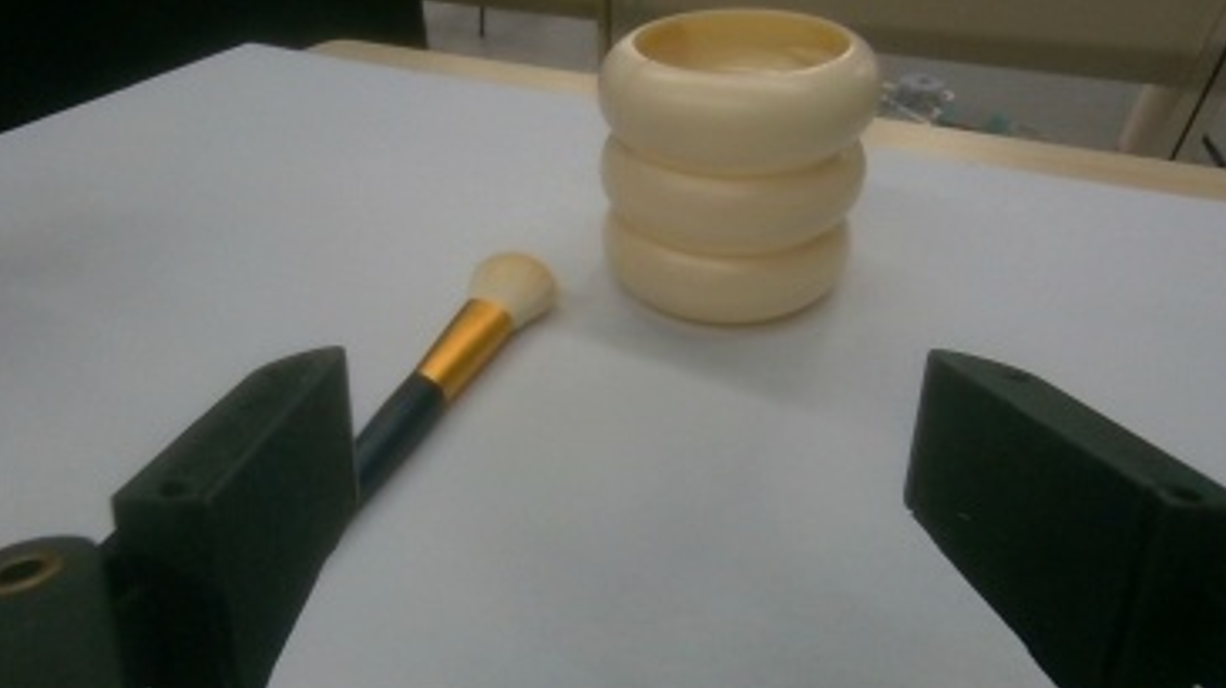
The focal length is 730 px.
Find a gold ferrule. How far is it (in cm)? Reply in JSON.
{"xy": [478, 330], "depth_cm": 27.4}
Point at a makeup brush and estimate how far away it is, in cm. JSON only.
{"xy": [512, 283], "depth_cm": 28.8}
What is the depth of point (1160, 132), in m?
1.255
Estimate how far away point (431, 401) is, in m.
0.251
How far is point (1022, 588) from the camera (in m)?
0.079
